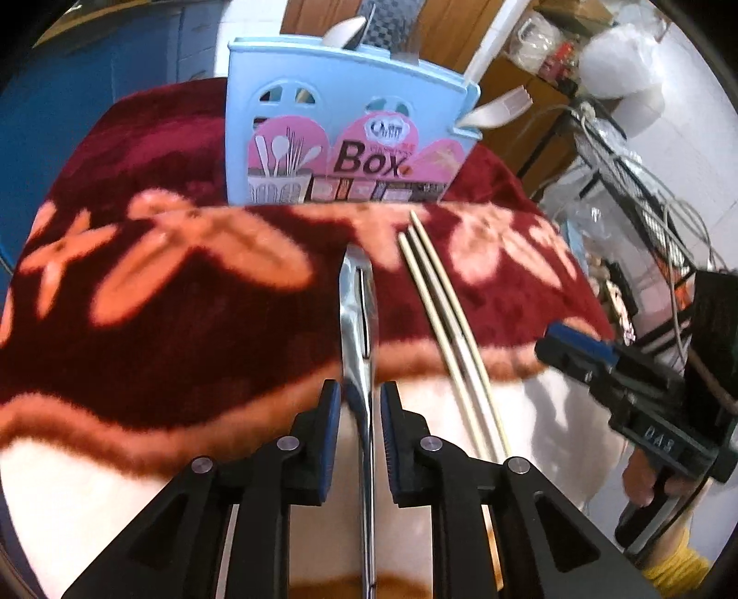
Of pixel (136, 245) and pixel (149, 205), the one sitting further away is pixel (149, 205).
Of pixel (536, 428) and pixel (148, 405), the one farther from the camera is pixel (536, 428).
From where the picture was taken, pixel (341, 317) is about 14.4 cm away.
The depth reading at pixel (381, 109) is 13.7 cm.
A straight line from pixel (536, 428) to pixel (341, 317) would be 14.6 cm long.
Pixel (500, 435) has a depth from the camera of 14.3 cm.
